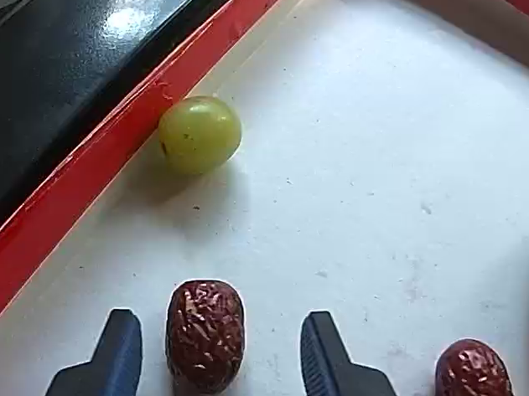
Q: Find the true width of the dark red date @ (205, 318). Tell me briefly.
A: The width of the dark red date @ (205, 318) is 1.9 centimeters.
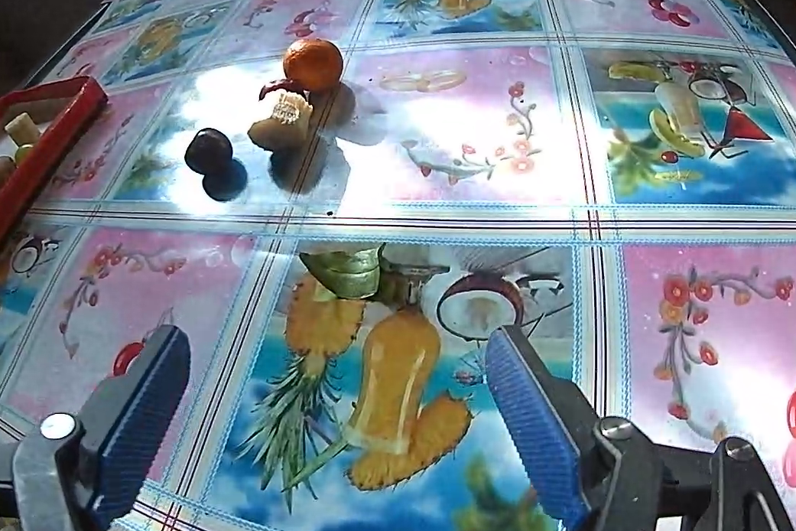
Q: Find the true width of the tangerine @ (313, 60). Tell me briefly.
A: The width of the tangerine @ (313, 60) is 3.6 centimeters.
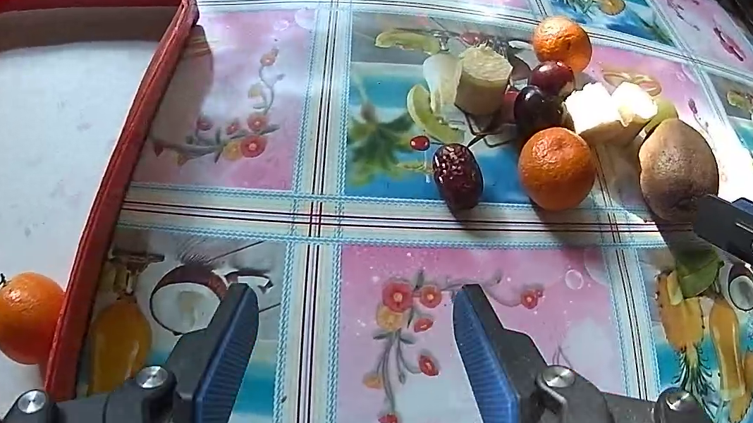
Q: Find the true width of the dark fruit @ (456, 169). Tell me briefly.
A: The width of the dark fruit @ (456, 169) is 2.0 centimeters.
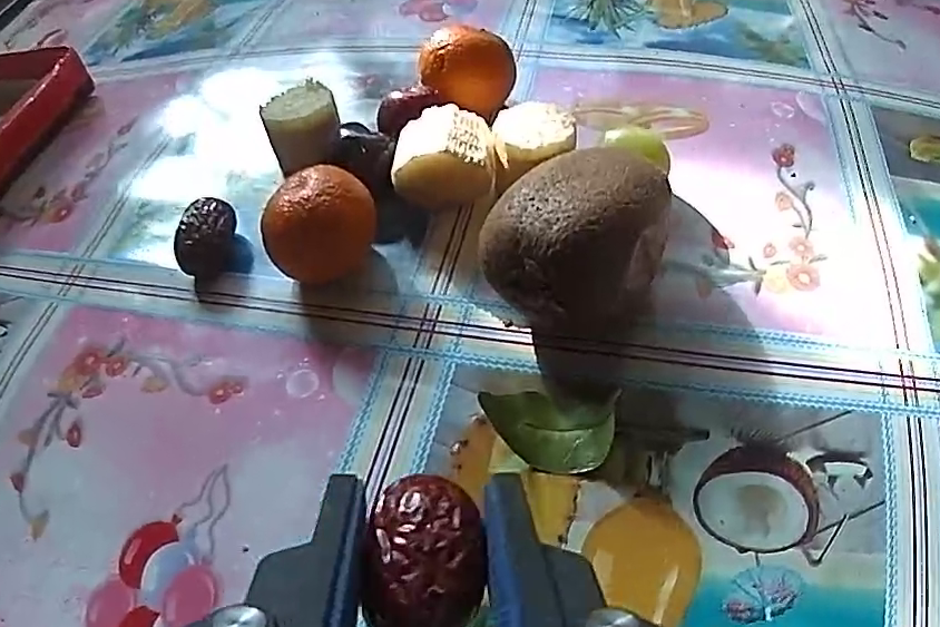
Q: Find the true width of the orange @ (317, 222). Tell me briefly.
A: The width of the orange @ (317, 222) is 3.4 centimeters.
